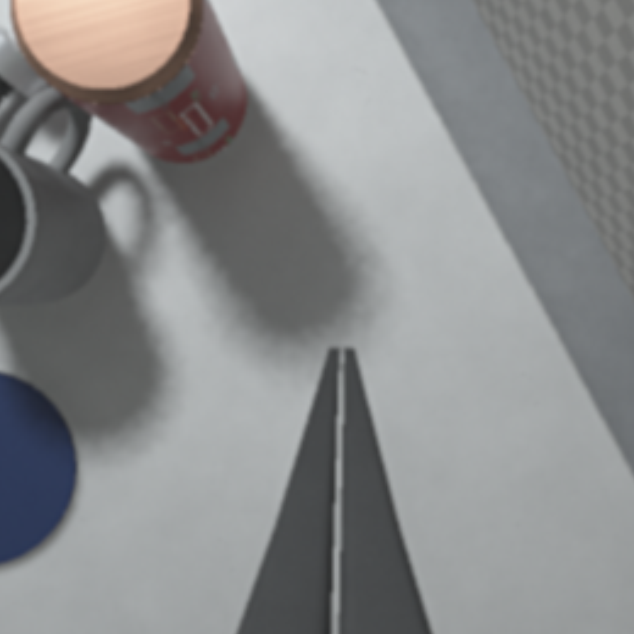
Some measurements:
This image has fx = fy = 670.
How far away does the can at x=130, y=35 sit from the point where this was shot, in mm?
Around 226 mm.
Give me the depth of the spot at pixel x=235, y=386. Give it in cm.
Around 35.4 cm.
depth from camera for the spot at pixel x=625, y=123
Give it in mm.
Around 800 mm.
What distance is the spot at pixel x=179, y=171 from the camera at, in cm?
Around 34.9 cm.
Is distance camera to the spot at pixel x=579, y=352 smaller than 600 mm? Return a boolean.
False
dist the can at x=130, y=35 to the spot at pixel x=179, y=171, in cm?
Around 12.5 cm.
